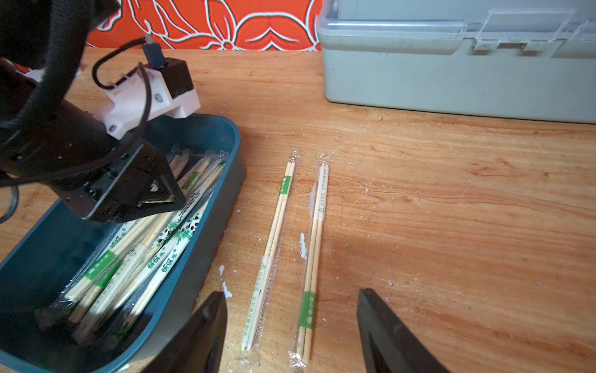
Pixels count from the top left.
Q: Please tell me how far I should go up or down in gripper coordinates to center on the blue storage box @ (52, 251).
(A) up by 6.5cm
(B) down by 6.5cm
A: B
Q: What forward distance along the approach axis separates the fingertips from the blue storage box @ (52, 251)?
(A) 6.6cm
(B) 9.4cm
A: B
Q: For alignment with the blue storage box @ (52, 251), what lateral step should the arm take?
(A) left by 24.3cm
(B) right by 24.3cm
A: A
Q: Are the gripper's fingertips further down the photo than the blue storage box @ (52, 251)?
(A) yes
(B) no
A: A
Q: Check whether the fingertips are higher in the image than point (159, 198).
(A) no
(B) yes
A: A
